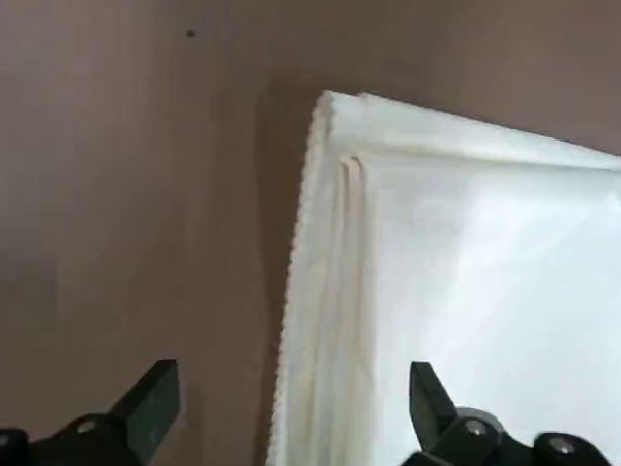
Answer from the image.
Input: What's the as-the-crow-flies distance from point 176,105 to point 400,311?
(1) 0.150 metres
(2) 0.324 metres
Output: 1
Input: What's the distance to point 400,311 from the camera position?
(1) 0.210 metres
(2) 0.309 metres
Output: 1
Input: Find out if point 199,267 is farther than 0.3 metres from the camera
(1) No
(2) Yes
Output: 1
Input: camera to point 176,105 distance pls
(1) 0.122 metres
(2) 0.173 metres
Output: 2
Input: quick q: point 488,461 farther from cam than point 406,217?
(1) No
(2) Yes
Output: 1
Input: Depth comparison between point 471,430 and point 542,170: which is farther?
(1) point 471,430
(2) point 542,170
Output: 2
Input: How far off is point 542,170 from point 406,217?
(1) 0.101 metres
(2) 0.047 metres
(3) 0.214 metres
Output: 1
